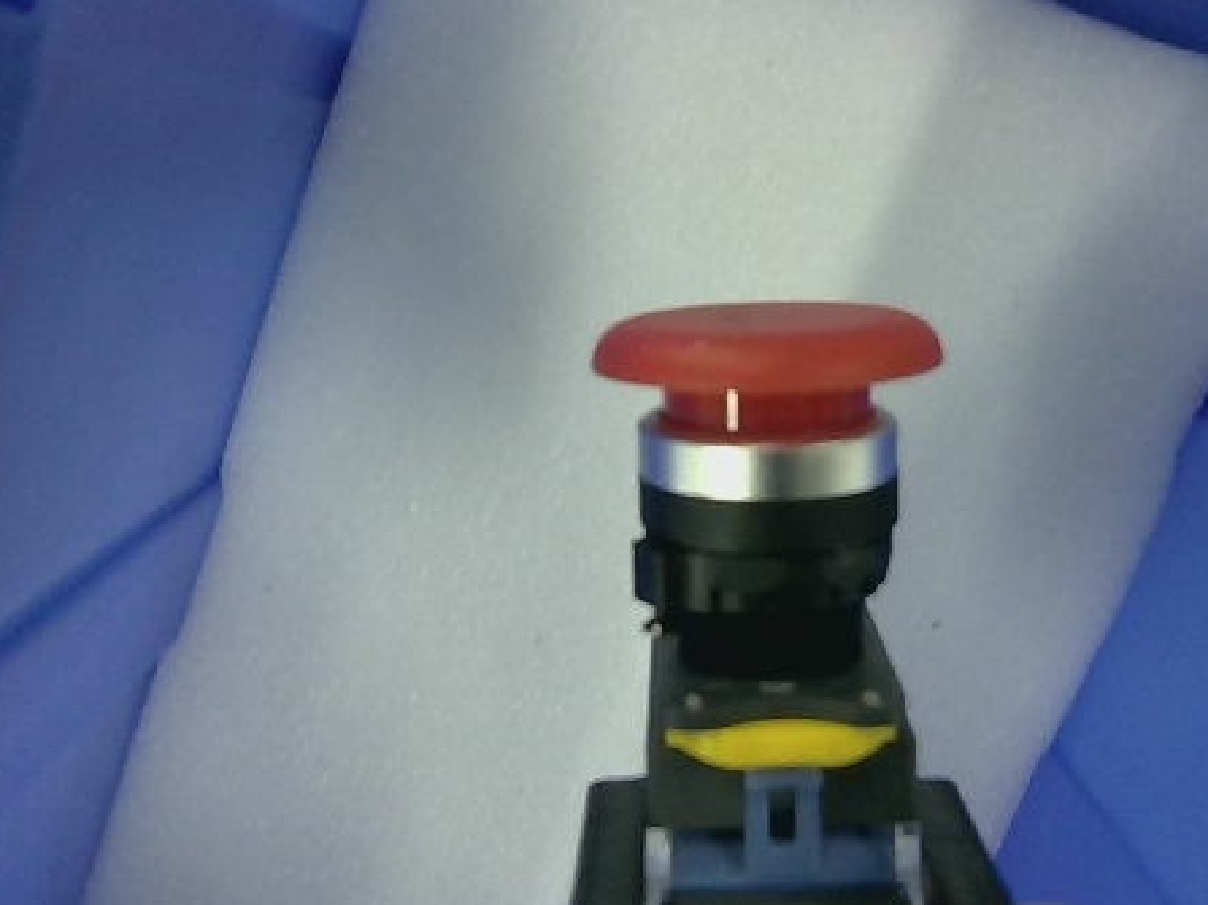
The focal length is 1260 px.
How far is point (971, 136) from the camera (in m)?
0.235
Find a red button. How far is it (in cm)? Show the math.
Pixel: (785, 374)
Opposite edges: (598, 371), (922, 371)
Apparent size = 922 - 598 = 324 px
Physical size: about 3.7 cm
Distance from the camera = focal length * physical size / apparent size = 1260 * 3.7 / 324 = 14.4 cm
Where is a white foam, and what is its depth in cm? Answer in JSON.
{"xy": [652, 79], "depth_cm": 23.0}
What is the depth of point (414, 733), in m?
0.249
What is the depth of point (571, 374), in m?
0.239
